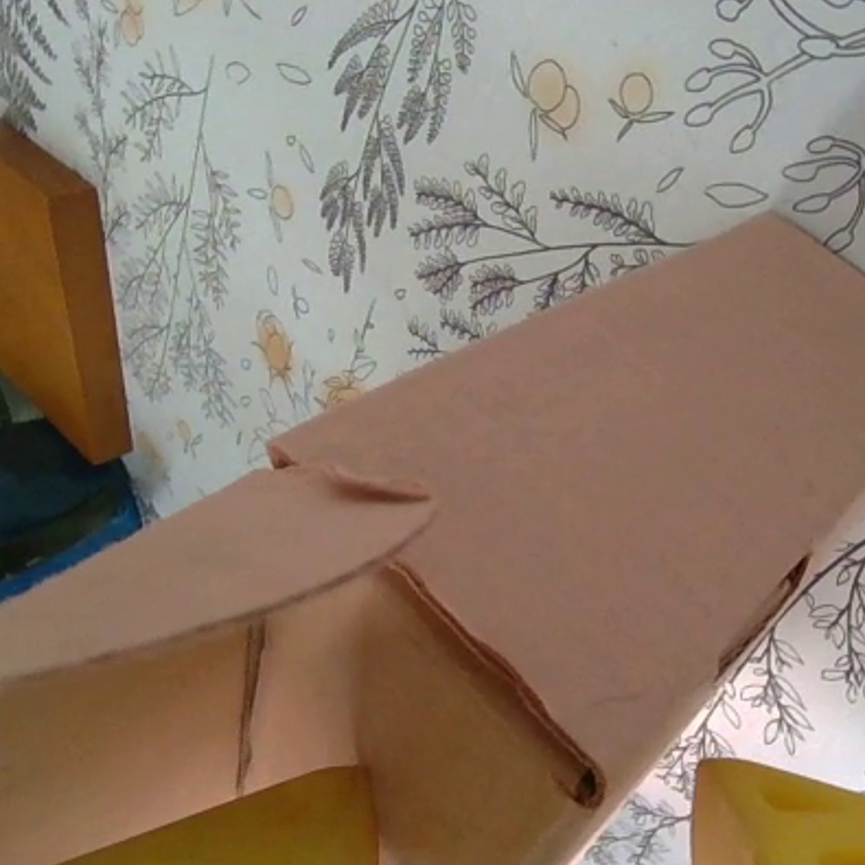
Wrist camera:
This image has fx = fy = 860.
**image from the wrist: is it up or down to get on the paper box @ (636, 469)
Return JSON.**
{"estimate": "up"}

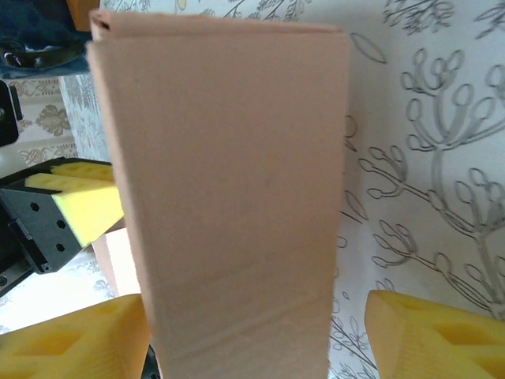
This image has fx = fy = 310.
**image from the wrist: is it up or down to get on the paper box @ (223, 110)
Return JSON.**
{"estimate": "up"}

